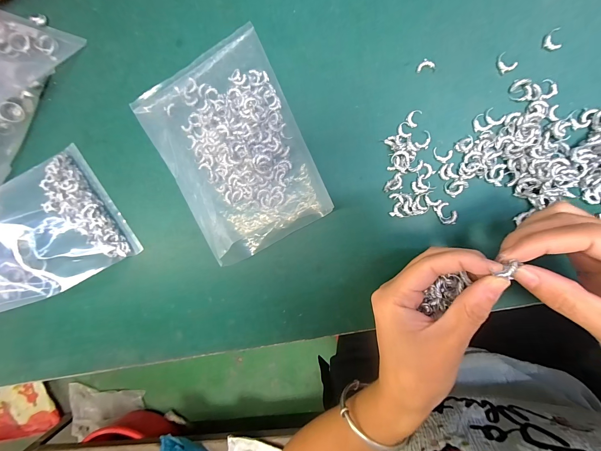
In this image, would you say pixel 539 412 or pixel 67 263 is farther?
pixel 67 263

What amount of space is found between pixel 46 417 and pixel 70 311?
148.4 centimetres

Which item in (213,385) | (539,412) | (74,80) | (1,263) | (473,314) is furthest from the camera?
(213,385)

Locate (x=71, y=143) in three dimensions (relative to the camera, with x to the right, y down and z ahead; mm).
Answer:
(-257, -92, 299)

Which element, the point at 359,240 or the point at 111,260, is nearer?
the point at 359,240

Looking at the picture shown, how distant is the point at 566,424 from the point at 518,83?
10.67 inches

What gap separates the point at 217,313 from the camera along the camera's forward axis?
0.284 m

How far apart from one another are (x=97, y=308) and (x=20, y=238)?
0.111 metres

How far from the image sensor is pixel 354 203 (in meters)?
0.252

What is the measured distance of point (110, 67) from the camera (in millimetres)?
281

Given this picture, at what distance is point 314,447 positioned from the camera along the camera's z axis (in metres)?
0.253

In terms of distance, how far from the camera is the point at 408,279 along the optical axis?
17.5 cm

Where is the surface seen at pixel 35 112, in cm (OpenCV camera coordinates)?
(-30.2, -12.9, 30.4)

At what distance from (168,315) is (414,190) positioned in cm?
28.6

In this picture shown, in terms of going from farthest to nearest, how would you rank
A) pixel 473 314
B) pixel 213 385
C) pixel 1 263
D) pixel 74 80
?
pixel 213 385, pixel 74 80, pixel 1 263, pixel 473 314

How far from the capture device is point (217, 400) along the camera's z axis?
1.122 metres

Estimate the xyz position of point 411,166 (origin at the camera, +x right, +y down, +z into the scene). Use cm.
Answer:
(9.9, -5.2, 23.9)

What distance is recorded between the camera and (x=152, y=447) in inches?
38.98

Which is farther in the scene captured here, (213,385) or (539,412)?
(213,385)

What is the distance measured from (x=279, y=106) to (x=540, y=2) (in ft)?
0.756

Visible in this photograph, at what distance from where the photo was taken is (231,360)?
1078mm

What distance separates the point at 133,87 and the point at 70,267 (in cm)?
19.9

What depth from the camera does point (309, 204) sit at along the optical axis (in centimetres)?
26.1
